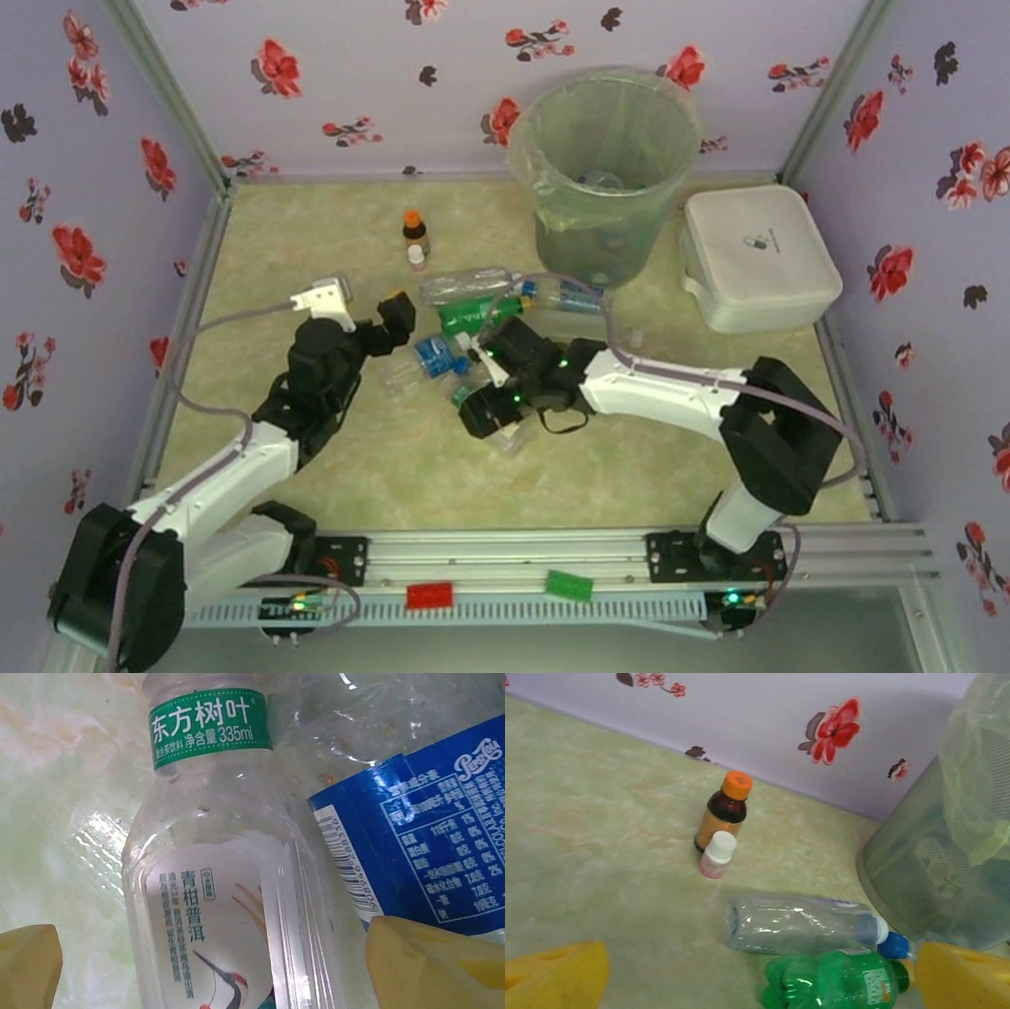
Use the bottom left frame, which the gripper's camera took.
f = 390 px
The sideways correction needed to align the end effector with the blue-labelled bottle seen at (403, 777) is 4 centimetres to the right.
Measured along the approach axis, the fingertips are short of the blue-labelled bottle seen at (403, 777) by 1 centimetre.
For the fingers to point right at the blue-labelled bottle seen at (403, 777), the wrist-cam view says move up.
